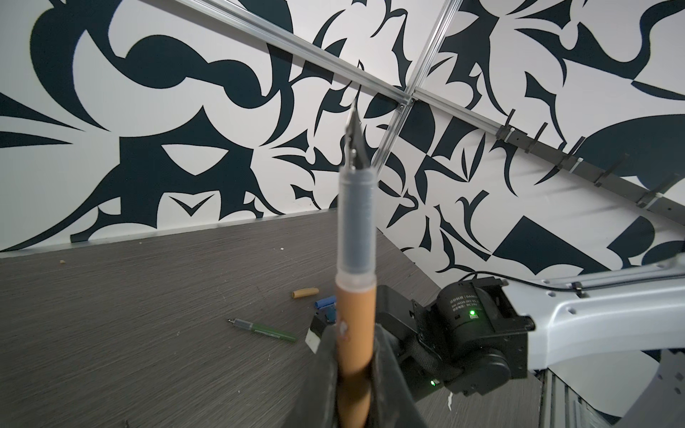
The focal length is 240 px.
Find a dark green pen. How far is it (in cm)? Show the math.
Location: (268, 330)
Endpoints: (227, 321), (297, 339)
Span in pixels = sqrt((297 - 227)**2 + (339 - 321)**2) = 72 px
Actual span ~ 12.0 cm
Distance from the camera = focal length * actual span / span in pixels = 240 * 12.0 / 72 = 40.0 cm
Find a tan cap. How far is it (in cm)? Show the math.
Location: (304, 293)
Endpoints: (292, 295), (318, 289)
Span in pixels = sqrt((318 - 292)**2 + (295 - 289)**2) = 27 px
Actual span ~ 5.8 cm
Distance from the camera = focal length * actual span / span in pixels = 240 * 5.8 / 27 = 51.6 cm
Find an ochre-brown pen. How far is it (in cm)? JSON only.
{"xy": [357, 325], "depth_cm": 6.9}
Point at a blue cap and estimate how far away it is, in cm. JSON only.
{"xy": [325, 303], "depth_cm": 50.7}
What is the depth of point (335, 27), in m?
0.532
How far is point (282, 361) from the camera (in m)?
0.389
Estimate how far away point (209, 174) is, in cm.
52.7
